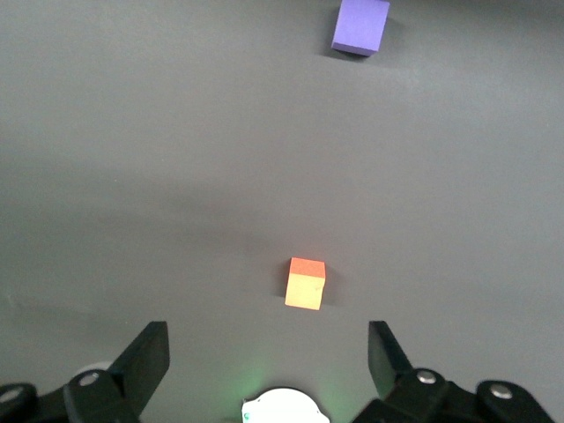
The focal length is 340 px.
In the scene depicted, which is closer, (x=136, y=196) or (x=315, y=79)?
(x=315, y=79)

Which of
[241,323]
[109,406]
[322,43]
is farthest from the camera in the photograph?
[241,323]

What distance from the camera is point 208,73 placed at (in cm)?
53.8

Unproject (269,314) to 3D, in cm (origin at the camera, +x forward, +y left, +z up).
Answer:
(66.6, 2.9, -19.8)

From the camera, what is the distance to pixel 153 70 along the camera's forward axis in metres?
0.542

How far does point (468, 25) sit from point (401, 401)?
566 millimetres

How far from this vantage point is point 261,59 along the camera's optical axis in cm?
52.6

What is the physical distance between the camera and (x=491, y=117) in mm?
529

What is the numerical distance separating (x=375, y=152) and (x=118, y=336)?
62.7 cm

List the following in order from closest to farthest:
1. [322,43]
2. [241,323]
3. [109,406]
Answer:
1. [109,406]
2. [322,43]
3. [241,323]

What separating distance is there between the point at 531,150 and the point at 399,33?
0.927 feet

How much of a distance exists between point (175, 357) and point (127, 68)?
0.563 meters

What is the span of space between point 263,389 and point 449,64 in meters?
0.704

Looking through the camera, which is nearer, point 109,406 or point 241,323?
point 109,406

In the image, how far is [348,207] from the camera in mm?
589

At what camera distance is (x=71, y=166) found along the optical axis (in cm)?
60.1

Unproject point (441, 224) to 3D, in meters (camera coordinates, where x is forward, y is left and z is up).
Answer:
(0.588, -0.271, -0.020)

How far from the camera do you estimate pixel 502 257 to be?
1.963 ft

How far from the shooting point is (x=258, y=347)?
27.24 inches

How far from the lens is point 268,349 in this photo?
691 mm

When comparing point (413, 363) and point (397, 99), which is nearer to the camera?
point (397, 99)

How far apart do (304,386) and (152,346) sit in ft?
2.187

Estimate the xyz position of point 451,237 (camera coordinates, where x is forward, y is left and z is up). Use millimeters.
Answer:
(594, -293, -43)
